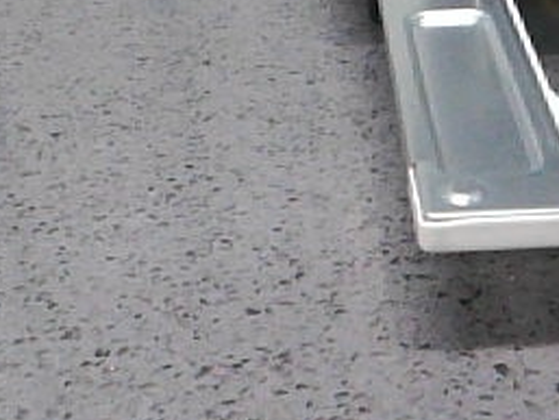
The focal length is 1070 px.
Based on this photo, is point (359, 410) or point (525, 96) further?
point (525, 96)

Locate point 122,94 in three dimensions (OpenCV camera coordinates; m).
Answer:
(-0.047, -0.034, 0.329)

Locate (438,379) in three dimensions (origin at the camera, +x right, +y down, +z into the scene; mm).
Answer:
(31, 33, 205)

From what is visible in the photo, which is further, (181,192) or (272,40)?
(272,40)

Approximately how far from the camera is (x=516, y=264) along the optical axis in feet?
0.764

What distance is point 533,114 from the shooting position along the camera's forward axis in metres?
0.216

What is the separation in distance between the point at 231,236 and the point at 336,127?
0.186 ft

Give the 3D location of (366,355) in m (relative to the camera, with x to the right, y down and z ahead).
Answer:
(0.017, 0.029, 0.213)

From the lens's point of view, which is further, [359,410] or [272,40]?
[272,40]

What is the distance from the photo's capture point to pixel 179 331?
227 mm

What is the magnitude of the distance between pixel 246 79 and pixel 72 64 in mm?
62

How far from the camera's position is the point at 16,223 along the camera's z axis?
272mm

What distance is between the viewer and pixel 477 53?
24.2 centimetres

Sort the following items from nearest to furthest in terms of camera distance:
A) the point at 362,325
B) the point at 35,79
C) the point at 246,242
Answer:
the point at 362,325 < the point at 246,242 < the point at 35,79

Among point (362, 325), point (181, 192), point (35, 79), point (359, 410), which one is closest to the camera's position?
point (359, 410)

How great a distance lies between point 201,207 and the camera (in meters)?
0.268

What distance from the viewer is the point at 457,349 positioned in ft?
0.693

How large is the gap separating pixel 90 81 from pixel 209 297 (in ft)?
0.413

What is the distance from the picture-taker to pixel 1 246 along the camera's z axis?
0.263 meters

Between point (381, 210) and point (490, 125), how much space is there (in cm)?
4.9

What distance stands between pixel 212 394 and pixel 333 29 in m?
0.175

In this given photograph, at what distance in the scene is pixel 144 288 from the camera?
0.792ft

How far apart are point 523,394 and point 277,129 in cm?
12.4
